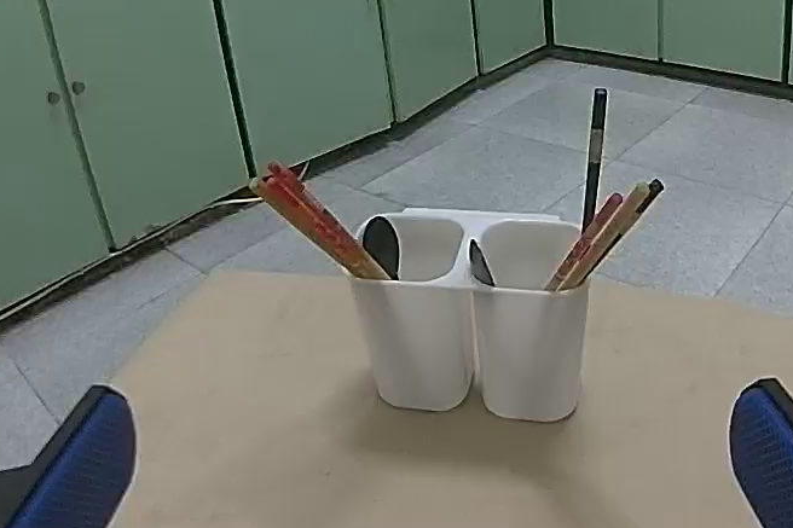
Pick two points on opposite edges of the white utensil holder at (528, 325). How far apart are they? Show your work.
Real size ≈ 13.3 cm
Edges: (530, 220), (530, 419)
Size in the image = 419 - 220 = 199 px
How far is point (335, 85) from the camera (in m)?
2.03
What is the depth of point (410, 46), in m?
2.20
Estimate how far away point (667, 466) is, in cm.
42.2
